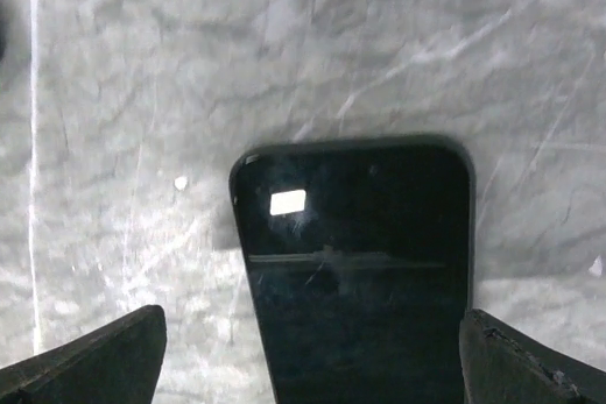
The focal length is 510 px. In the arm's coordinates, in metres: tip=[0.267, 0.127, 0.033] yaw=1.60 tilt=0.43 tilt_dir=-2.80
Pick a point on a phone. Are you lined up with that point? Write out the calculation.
Phone: pixel (359, 314)
Where the gripper would land: (323, 284)
Gap right in the picture ~ 0.013 m
Gap up in the picture ~ -0.011 m
Picture right, in the arm's axes = (cos(yaw), sin(yaw)) = (cos(1.60), sin(1.60)) = (-0.029, 1.000)
Picture up, in the arm's axes = (-sin(yaw), cos(yaw)) = (-1.000, -0.029)
Move = gap right * picture right + gap up * picture up = 0.013 * (-0.029, 1.000) + (-0.011) * (-1.000, -0.029) = (0.011, 0.013) m
Target = tip + move = (0.267, 0.127) + (0.011, 0.013) = (0.278, 0.140) m
Length of the move = sqrt(0.011**2 + 0.013**2) = 0.017 m
Lined up (within 0.02 m)? 0.017 < 0.02, so yes
